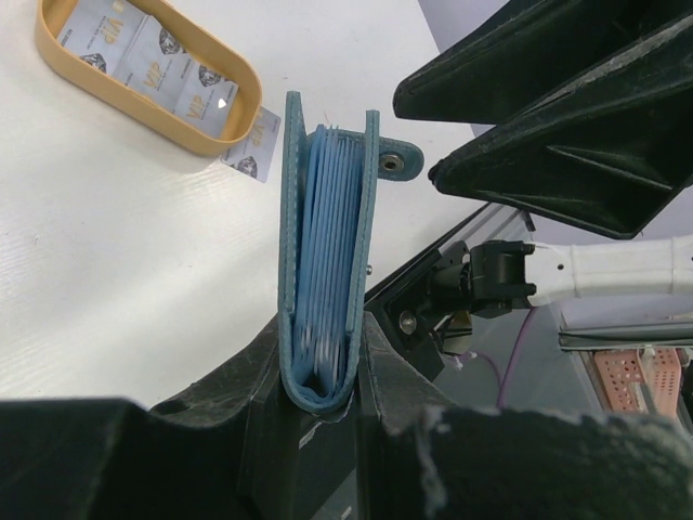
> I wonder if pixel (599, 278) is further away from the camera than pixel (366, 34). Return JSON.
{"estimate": false}
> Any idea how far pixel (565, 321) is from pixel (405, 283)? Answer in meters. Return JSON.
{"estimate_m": 0.442}
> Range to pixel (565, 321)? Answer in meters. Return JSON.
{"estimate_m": 0.881}
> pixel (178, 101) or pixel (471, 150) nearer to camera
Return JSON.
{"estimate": "pixel (471, 150)"}
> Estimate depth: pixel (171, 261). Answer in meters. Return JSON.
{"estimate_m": 0.428}
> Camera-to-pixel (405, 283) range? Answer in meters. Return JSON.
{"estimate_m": 0.608}
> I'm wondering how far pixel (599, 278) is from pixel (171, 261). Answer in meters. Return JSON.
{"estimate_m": 0.429}
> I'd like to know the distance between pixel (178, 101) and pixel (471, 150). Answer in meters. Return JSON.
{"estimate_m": 0.379}
